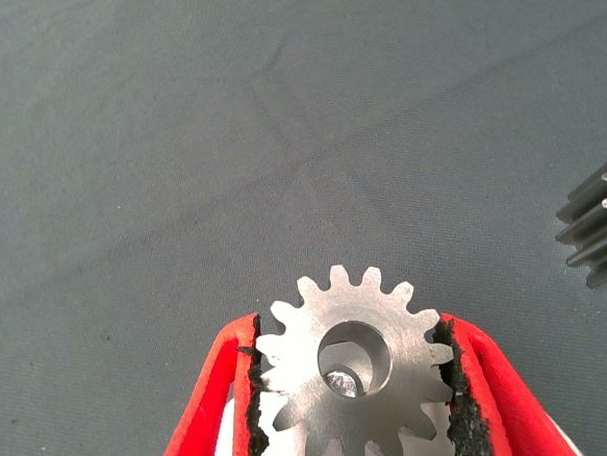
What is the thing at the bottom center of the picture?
It is a silver metal gear with teeth around its edge.
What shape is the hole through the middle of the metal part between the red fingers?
Round
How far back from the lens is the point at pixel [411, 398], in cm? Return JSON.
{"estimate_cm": 7.7}
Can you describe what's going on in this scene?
A gripper with red fingers and dark, worn-looking pads is at the bottom of the view, with a metal gear between its fingers. Behind it is a dark grey, fabric-like surface with faint creases. Another dark, toothed metal part is partly visible at the right edge.
